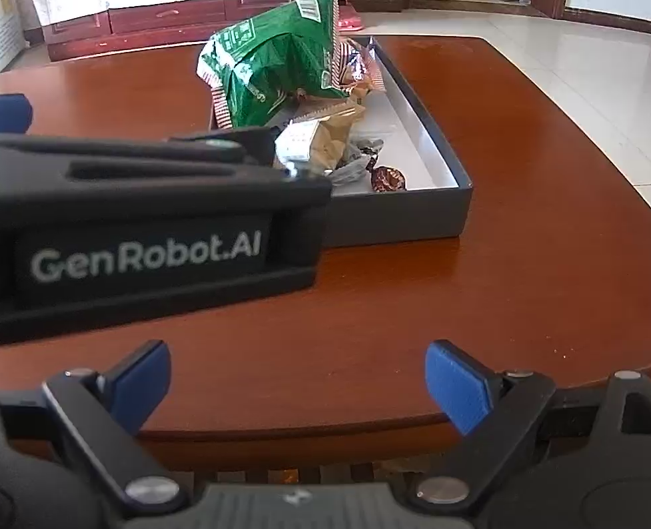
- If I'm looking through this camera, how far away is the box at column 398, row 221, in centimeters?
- Around 33.2cm.
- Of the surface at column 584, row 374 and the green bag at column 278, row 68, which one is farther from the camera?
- The green bag at column 278, row 68 is more distant.
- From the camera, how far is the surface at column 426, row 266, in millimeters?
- The surface at column 426, row 266 sits about 327mm away.
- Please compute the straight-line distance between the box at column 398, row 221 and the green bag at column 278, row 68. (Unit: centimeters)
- They're about 15.4cm apart.
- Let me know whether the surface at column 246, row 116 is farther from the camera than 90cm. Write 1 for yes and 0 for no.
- 0
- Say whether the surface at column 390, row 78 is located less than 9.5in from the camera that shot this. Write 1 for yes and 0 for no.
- 0
